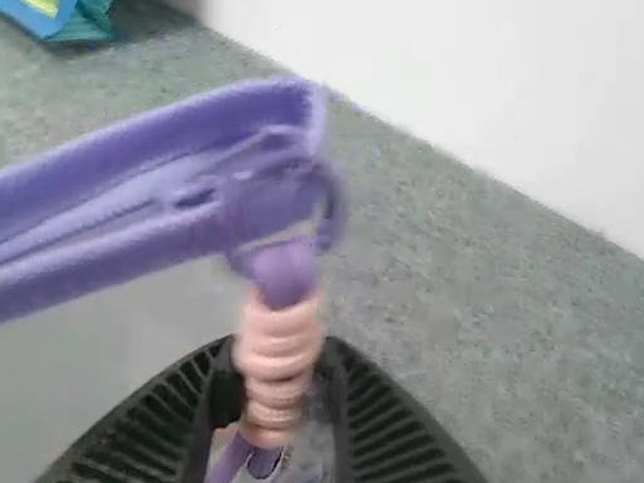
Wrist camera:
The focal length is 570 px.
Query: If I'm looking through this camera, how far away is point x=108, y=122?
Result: 472 millimeters.
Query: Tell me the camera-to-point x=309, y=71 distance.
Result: 564 millimeters.
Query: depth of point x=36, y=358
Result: 307 millimeters.
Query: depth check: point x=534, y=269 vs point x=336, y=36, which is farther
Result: Point x=336, y=36.
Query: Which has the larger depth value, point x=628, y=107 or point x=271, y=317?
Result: Point x=628, y=107.
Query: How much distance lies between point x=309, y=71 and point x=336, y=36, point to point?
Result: 50 millimeters.
